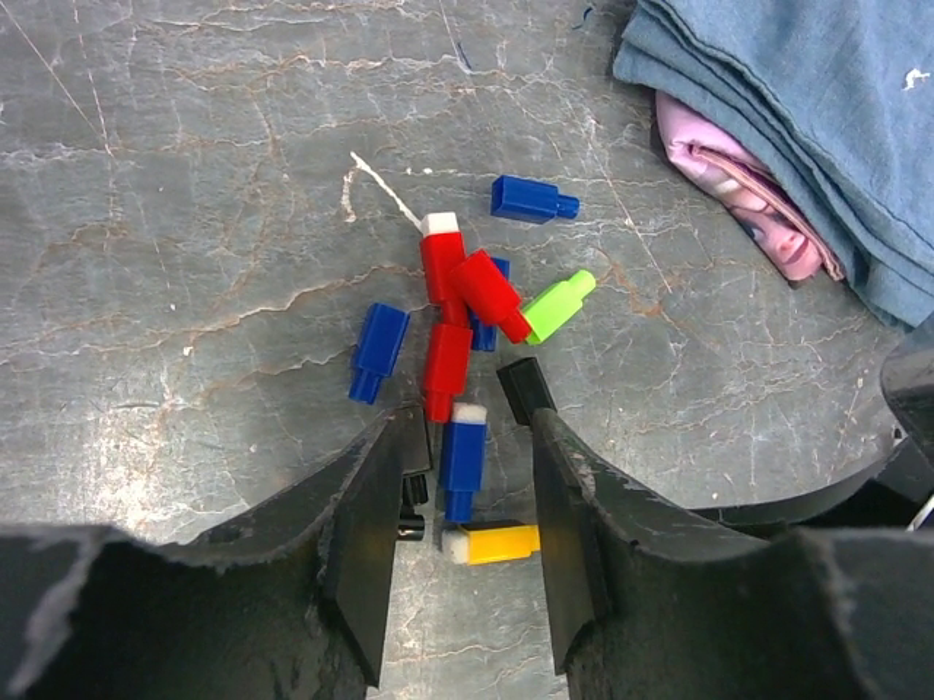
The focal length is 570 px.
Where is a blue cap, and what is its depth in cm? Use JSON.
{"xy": [384, 327], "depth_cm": 18.9}
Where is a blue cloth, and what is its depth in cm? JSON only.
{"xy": [799, 79], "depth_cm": 23.0}
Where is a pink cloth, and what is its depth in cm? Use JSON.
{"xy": [702, 149], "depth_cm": 23.9}
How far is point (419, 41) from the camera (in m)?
0.211
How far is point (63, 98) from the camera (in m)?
0.169
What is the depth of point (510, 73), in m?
0.224
